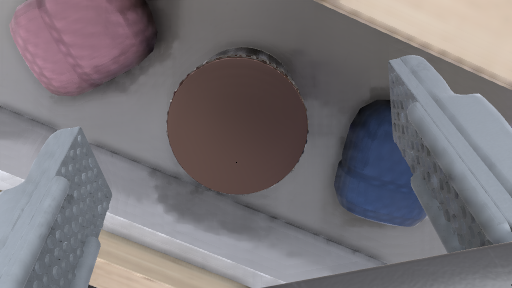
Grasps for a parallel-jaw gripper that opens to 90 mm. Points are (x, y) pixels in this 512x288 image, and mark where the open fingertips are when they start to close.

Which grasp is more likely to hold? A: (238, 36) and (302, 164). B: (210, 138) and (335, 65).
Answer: A

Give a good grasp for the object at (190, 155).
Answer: [[161, 126], [285, 52]]

